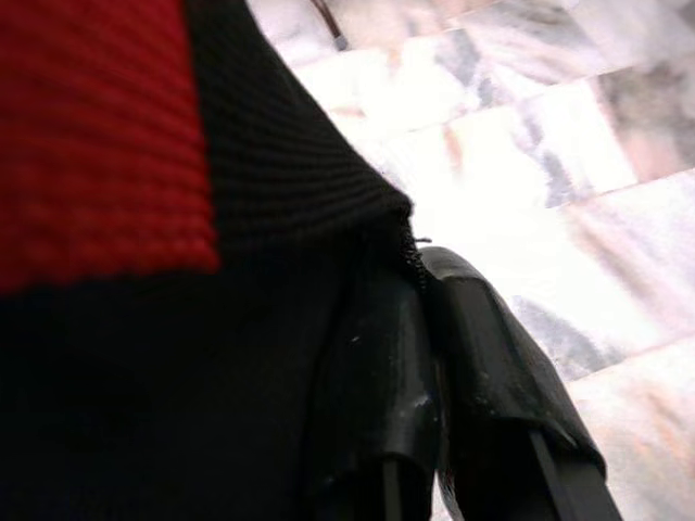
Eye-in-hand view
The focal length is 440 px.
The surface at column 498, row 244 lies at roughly 85.5 centimetres from the camera.
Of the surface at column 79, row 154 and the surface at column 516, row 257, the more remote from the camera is the surface at column 516, row 257.
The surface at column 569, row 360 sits 77.4 centimetres from the camera.
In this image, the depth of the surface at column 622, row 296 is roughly 83.1 centimetres.
